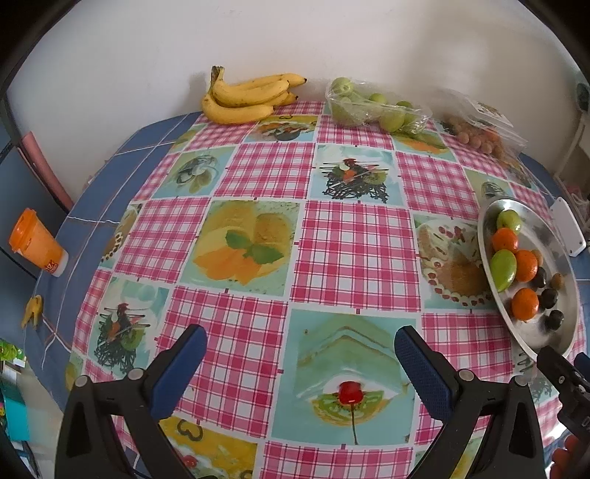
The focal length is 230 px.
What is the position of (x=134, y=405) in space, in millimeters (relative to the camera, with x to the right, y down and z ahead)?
(-51, 46, 45)

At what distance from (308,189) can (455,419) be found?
0.880 ft

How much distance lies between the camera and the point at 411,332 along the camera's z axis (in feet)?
0.298

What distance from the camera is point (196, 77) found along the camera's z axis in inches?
15.30

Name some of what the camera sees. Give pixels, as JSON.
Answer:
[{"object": "orange cup", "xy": [37, 247]}]

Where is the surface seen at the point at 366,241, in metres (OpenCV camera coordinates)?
(0.070, -0.019, 0.229)

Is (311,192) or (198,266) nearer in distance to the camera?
(198,266)

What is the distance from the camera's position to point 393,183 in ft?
0.889

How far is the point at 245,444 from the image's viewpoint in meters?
0.138

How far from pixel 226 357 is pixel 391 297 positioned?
0.158 metres

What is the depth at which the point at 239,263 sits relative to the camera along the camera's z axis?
226mm

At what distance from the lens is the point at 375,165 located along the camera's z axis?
0.953 ft

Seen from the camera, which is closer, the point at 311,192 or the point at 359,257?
the point at 359,257

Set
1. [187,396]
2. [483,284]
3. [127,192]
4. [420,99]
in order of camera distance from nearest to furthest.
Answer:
[187,396] < [483,284] < [127,192] < [420,99]

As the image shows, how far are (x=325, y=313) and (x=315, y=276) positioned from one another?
0.038m

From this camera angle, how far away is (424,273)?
205 millimetres

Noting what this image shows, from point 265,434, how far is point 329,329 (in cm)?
10.7

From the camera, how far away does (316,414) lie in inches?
5.90
